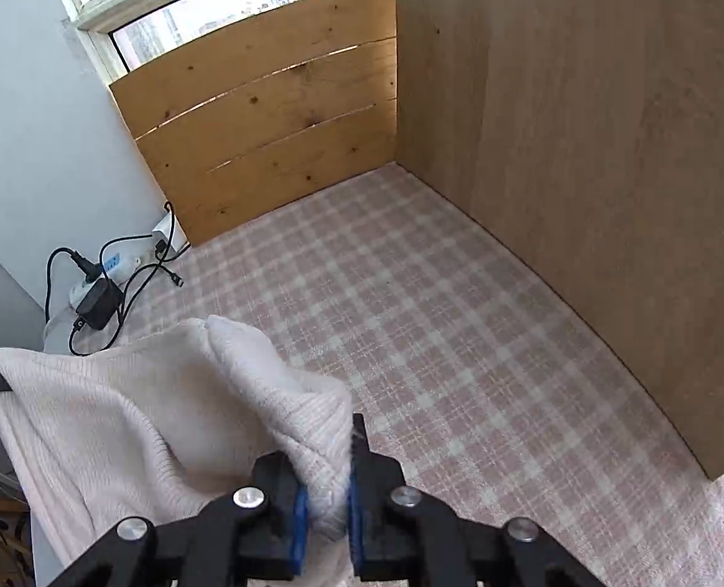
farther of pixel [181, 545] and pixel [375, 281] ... Pixel [375, 281]
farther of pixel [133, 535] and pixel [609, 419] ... Pixel [609, 419]
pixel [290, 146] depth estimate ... 508 mm
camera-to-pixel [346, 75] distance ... 484 mm
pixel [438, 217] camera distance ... 449 mm
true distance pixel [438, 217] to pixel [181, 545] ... 434 mm
